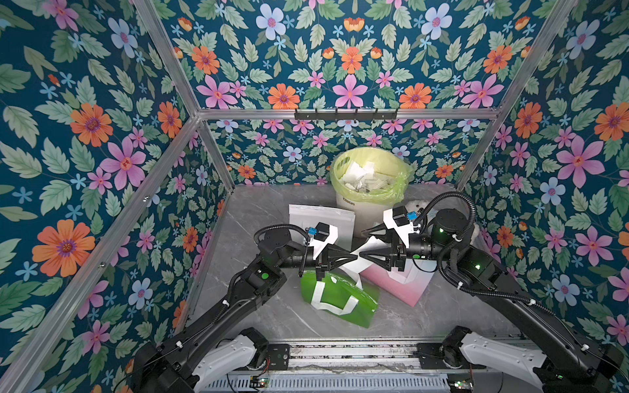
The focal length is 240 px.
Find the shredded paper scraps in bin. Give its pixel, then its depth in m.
(365, 178), 1.018 m
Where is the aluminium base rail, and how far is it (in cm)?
(338, 356), 76.3 cm
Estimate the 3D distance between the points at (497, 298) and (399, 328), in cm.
44.6
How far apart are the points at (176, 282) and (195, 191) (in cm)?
35.9
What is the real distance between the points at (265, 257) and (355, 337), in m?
0.479
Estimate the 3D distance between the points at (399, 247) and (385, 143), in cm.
69.1
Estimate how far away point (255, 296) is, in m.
0.505
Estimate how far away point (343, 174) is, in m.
0.987
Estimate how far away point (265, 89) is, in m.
0.887
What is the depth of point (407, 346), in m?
0.781
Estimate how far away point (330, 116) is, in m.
0.936
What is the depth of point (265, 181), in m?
1.243
